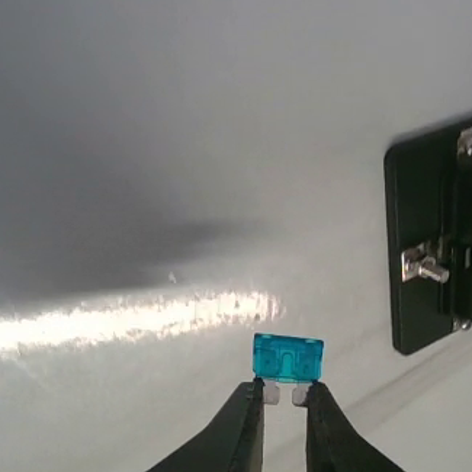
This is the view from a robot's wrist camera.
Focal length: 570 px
**Question:** Please, the length of the small teal-blue fuse @ <286, 360>? Report lengths in centimeters. Round it. Write numbers in words.
**Answer:** two centimetres

